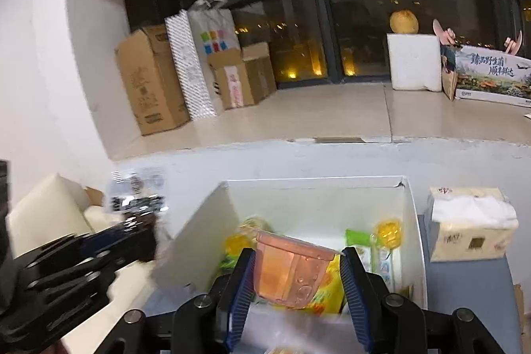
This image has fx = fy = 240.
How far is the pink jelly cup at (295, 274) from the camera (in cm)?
10.6
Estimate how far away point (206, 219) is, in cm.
34.3
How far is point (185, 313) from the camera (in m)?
0.065
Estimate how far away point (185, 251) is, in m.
0.294
